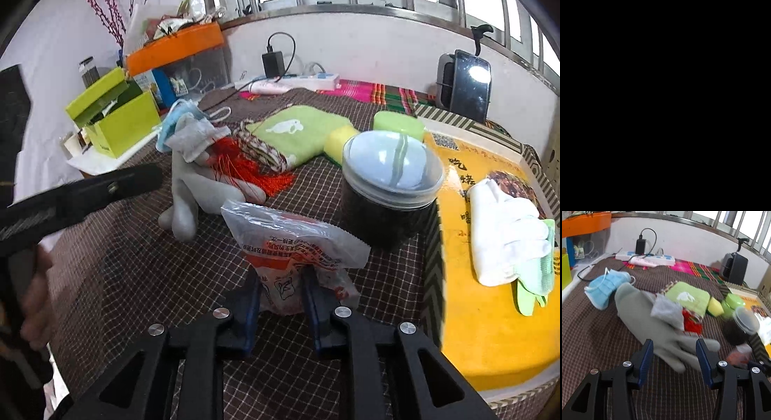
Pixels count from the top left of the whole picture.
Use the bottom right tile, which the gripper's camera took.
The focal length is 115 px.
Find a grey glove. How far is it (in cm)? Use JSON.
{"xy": [644, 315], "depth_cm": 16.6}
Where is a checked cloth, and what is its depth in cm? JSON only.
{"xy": [581, 338], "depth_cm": 14.9}
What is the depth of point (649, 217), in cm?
39.8
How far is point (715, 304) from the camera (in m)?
0.261
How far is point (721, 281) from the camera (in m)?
0.478
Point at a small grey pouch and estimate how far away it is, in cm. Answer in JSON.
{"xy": [667, 314], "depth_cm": 15.6}
